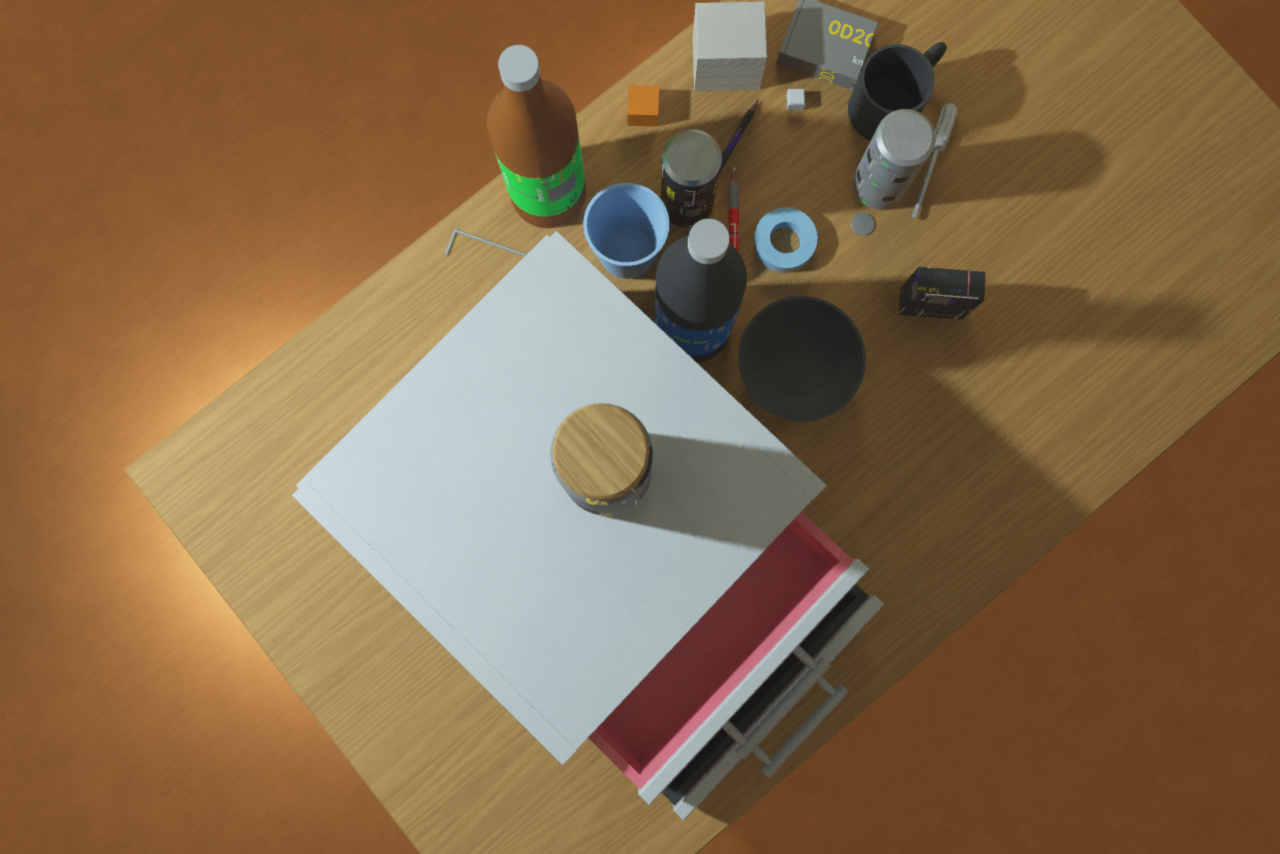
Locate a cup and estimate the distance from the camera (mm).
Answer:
(626, 228), 1226 mm

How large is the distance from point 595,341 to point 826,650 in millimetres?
340

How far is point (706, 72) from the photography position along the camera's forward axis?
120.4 cm

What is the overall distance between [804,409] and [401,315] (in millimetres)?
405

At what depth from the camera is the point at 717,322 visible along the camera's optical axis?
104.1 centimetres

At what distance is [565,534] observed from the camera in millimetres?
979

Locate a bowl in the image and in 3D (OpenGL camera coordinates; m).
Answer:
(802, 358), at (0.159, 0.067, -1.208)

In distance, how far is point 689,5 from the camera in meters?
2.069

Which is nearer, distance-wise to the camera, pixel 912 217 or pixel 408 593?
pixel 408 593

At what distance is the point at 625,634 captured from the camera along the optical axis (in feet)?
3.176

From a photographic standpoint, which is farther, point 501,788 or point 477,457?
point 501,788

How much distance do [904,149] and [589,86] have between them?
1051 millimetres

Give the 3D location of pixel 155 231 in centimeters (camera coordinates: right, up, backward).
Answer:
(-79.0, 31.9, -202.0)

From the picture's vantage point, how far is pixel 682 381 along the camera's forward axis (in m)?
0.995

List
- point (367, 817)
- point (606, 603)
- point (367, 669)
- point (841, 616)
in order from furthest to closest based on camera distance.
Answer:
point (367, 817) > point (367, 669) > point (841, 616) > point (606, 603)

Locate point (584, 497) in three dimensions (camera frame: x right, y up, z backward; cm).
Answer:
(-3.8, -4.8, -85.0)

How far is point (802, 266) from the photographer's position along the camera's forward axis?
122.1 centimetres

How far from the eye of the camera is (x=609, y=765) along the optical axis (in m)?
1.161

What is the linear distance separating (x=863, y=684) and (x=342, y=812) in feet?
3.432
